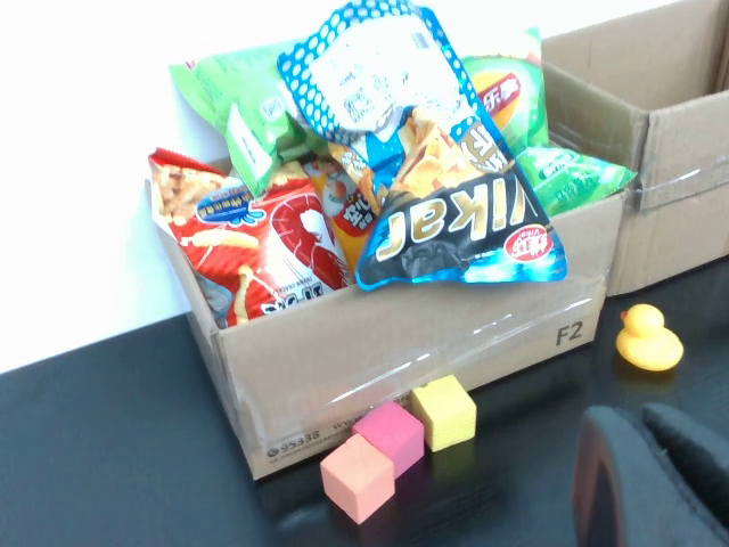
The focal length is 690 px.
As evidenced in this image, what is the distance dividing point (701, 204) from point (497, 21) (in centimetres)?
24.2

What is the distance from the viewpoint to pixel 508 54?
51.4 centimetres

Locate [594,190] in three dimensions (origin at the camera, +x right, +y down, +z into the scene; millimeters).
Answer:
(168, -66, 495)

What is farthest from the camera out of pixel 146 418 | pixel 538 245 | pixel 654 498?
pixel 146 418

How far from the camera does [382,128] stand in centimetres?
46.1

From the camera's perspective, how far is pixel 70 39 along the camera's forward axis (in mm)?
487

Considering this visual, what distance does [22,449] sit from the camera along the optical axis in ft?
1.736

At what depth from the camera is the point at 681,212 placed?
0.570m

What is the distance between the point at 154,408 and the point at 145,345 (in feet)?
0.258

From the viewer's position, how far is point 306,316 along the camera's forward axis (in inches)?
16.40

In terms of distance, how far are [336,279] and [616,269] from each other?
0.854 feet

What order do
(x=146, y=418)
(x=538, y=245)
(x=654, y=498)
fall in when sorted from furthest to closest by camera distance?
(x=146, y=418), (x=538, y=245), (x=654, y=498)

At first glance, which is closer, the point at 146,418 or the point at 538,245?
the point at 538,245

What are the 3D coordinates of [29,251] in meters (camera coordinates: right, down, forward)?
(-0.267, -0.026, 0.560)

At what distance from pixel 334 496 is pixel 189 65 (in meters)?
0.331

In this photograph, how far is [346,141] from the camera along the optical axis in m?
0.469

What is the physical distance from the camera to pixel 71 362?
60.1 cm

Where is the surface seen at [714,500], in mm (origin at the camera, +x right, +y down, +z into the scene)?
(45, 28, 88)

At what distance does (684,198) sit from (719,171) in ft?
0.109

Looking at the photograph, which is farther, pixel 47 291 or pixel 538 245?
pixel 47 291

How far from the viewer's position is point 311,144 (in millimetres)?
500

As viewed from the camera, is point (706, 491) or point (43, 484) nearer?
point (706, 491)

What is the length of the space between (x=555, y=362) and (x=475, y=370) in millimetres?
80
